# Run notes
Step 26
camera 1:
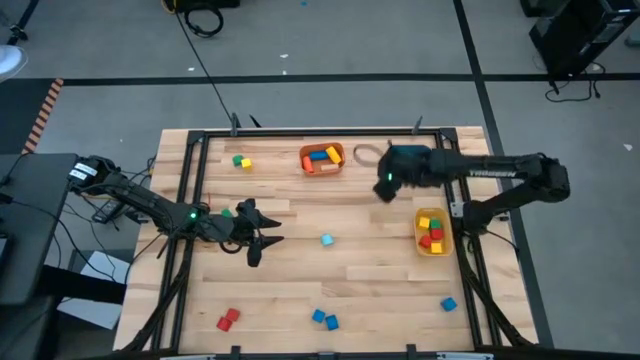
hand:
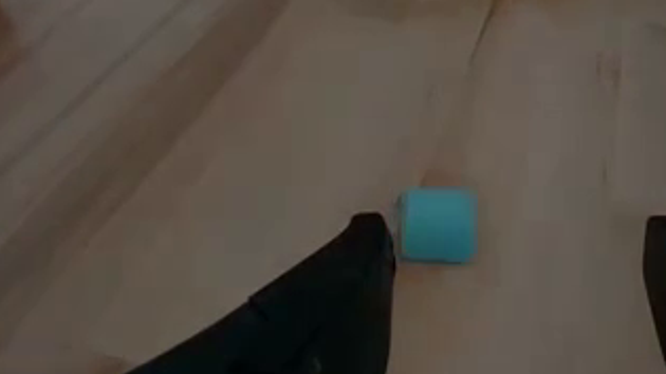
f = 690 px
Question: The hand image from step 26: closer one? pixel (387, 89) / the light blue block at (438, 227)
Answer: light blue block at (438, 227)

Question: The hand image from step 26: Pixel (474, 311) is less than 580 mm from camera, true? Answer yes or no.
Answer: yes

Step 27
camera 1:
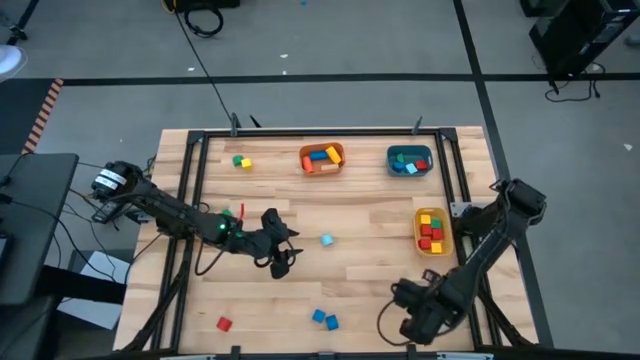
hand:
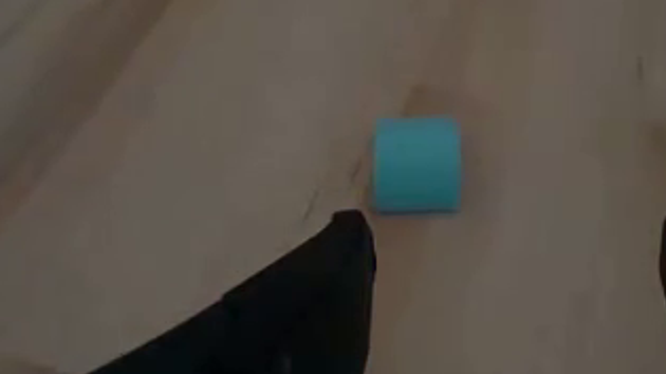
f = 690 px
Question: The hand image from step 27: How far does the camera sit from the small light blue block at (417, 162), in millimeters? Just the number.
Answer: 231

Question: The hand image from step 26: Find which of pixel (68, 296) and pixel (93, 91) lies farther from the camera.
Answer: pixel (93, 91)

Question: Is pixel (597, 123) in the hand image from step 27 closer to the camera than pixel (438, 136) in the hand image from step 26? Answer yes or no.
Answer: yes

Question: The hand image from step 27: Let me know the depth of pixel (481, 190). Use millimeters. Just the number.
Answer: 242

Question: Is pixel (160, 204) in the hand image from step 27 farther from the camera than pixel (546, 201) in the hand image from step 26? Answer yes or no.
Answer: no

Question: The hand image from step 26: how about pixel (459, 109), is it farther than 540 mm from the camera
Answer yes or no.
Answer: no

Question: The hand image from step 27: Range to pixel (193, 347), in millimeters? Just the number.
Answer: 69

